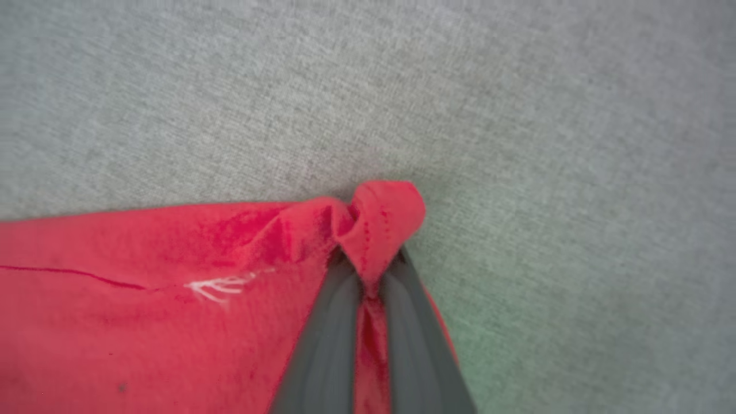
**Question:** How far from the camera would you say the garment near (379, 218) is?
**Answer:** 7.9 cm

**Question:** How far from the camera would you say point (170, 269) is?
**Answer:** 9.0 cm

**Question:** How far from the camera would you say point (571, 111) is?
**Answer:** 9.2 cm

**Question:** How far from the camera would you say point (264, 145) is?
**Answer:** 9.0 cm

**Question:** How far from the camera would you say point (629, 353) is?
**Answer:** 10.0 cm

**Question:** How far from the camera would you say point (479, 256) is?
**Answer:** 9.4 cm

